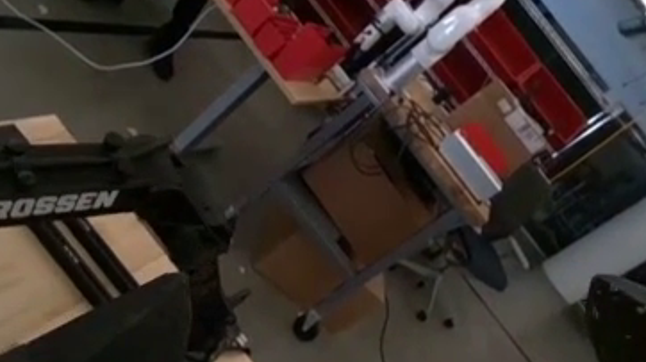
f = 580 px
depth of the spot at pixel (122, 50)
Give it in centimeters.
305.3 centimeters
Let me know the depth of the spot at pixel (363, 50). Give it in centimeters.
239.9 centimeters
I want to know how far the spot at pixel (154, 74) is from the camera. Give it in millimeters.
3148 millimeters
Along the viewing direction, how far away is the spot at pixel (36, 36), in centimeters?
258.2 centimeters
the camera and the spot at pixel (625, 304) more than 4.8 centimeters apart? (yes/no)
Yes
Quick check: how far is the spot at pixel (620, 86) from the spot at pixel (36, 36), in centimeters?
453.3 centimeters
